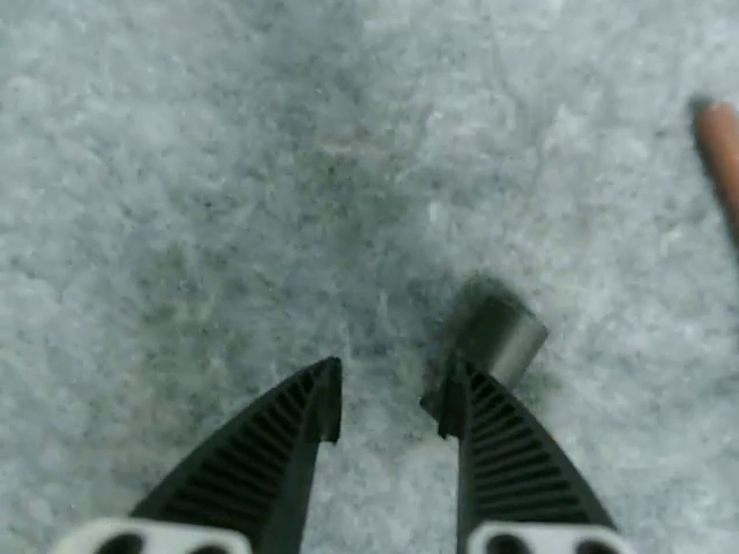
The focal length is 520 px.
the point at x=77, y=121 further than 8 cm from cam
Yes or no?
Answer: yes
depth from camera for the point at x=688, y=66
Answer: 13.5 cm
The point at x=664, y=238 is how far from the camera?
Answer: 13.1 cm
